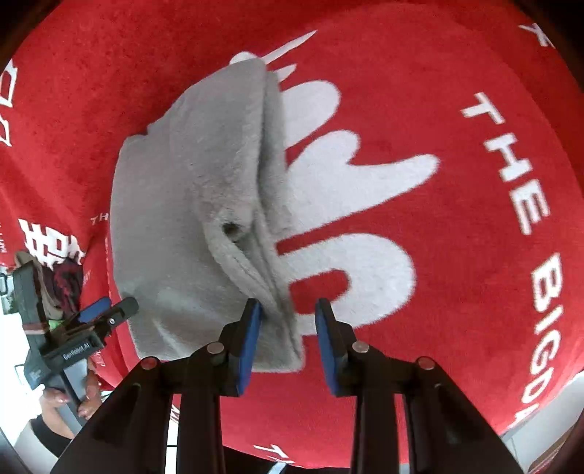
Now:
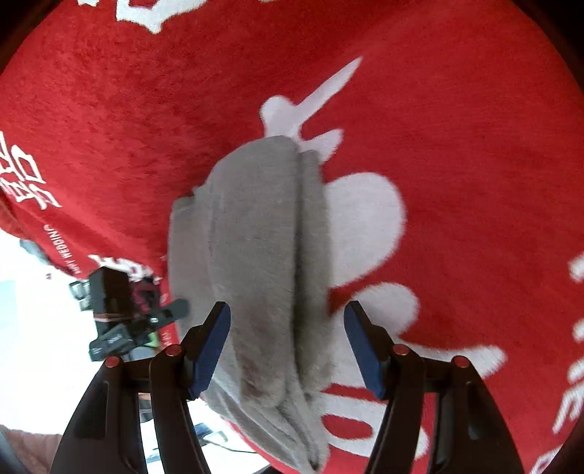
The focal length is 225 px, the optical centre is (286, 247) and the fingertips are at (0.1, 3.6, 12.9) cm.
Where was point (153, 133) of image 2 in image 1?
[146, 51]
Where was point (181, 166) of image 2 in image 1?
[151, 95]
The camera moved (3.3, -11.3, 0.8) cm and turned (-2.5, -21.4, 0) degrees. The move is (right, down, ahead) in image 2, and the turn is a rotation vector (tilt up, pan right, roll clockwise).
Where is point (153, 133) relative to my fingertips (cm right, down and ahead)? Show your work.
Match in image 1: (146, 51)
Lens distortion: too large to triangulate
Estimated depth ≈ 17.1 cm
Right of the camera ≈ -13.0 cm
Down from the camera ≈ -11.3 cm
From the fingertips = (right, down, depth) − fingertips = (-13.0, -11.3, 17.1) − (0.1, 3.6, 12.9) = (-13.1, -14.9, 4.2) cm
Between the fingers? no
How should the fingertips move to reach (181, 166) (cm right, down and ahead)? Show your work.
Match in image 1: (151, 95)
Lens distortion: too large to triangulate
Estimated depth ≈ 24.0 cm
Right of the camera ≈ -12.8 cm
Down from the camera ≈ -10.0 cm
From the fingertips = (right, down, depth) − fingertips = (-12.8, -10.0, 24.0) − (0.1, 3.6, 12.9) = (-12.9, -13.6, 11.1) cm
Between the fingers? no
